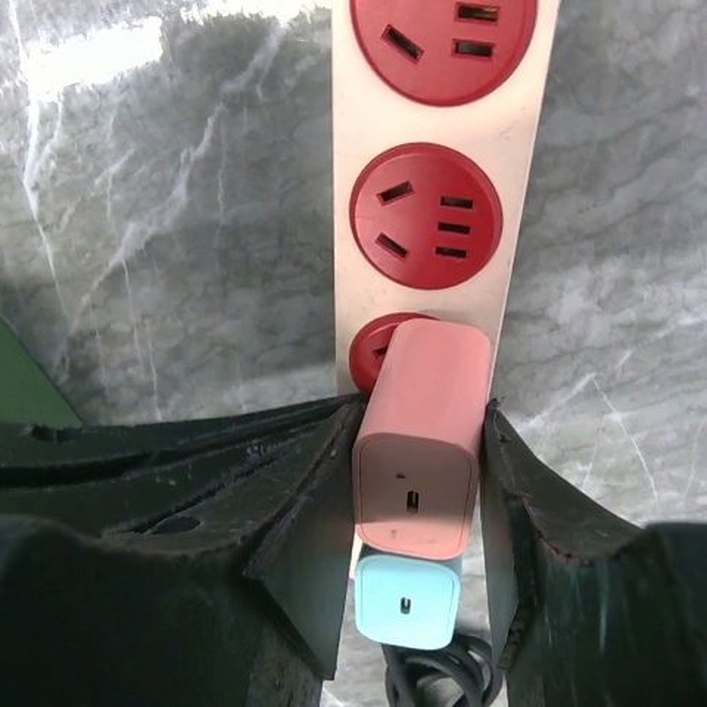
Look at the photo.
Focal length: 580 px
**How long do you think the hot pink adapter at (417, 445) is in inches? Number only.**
2.3

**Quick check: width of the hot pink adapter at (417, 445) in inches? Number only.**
1.0

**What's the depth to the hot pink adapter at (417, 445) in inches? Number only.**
4.8

